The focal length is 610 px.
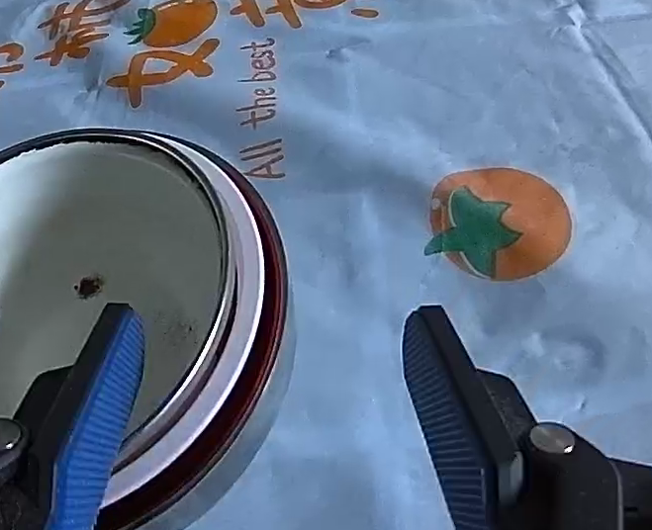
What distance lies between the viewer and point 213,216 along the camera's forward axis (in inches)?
5.81

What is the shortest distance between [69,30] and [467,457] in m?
0.357

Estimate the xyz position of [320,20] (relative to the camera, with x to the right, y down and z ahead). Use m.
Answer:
(-0.002, -0.131, 0.308)

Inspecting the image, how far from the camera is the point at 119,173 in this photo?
0.164 m

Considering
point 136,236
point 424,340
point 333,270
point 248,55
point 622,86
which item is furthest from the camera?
point 248,55

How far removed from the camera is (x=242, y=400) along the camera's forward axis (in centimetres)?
12.0

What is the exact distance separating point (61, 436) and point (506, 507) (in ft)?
0.203

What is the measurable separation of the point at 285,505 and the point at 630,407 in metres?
0.105

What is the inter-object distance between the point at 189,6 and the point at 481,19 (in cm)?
17.3

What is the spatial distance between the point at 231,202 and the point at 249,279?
0.024 meters

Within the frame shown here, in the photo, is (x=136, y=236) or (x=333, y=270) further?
(x=333, y=270)

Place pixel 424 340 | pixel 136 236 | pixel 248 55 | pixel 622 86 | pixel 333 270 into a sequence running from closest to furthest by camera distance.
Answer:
pixel 424 340 < pixel 136 236 < pixel 333 270 < pixel 622 86 < pixel 248 55

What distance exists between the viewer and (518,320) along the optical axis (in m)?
0.190

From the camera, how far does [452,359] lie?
10.2cm

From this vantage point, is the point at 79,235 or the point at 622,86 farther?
the point at 622,86

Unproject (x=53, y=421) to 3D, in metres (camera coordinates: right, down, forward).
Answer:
(-0.039, 0.025, 0.082)

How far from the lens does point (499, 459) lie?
7.9cm

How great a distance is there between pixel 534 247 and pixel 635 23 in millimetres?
171

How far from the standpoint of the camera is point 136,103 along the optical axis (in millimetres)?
280

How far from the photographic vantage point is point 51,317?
17.2 cm

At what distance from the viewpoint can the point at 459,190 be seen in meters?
0.226

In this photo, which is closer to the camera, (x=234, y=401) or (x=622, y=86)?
(x=234, y=401)

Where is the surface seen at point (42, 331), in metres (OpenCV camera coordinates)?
(-0.085, 0.023, 0.170)
